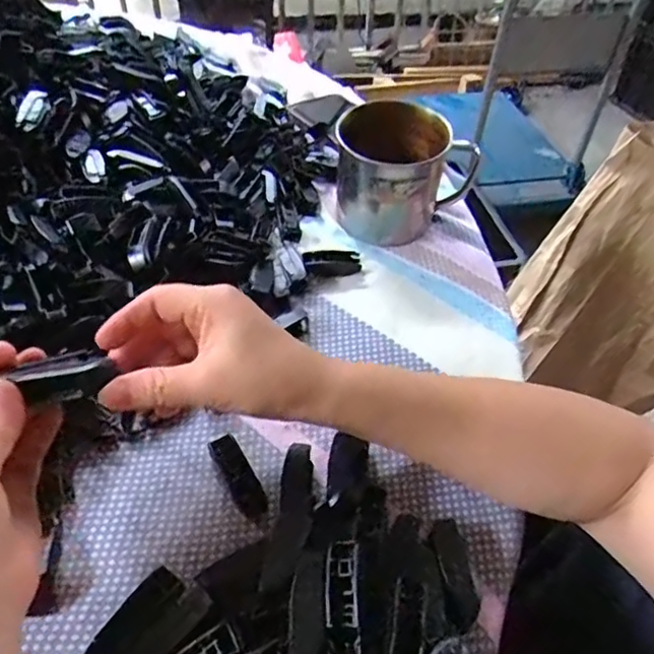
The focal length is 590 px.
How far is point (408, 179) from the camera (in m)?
0.450
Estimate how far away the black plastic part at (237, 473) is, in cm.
34.9
